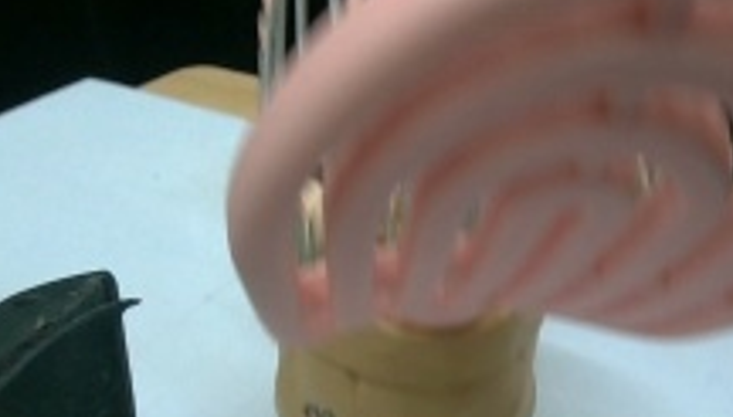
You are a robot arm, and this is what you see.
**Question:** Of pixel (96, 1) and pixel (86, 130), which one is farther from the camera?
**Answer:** pixel (96, 1)

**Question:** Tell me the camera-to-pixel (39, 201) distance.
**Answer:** about 41.8cm

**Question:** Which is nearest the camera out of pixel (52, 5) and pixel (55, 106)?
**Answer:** pixel (55, 106)

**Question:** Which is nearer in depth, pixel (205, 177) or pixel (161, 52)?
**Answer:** pixel (205, 177)

